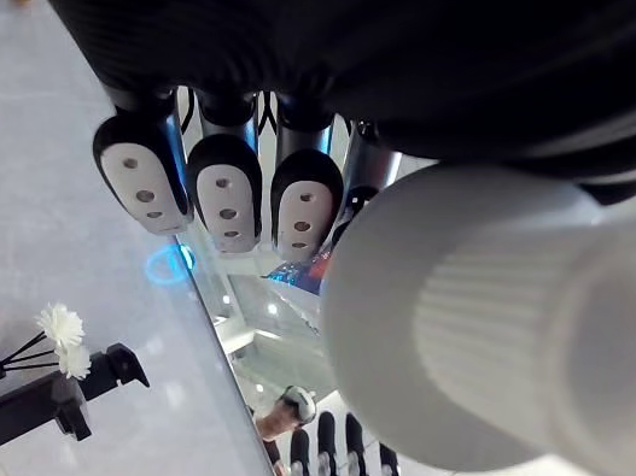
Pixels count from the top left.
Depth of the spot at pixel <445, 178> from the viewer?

72 millimetres

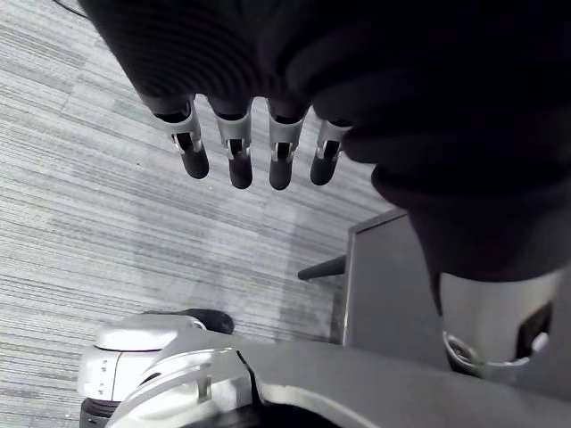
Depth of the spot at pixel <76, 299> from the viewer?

509 millimetres

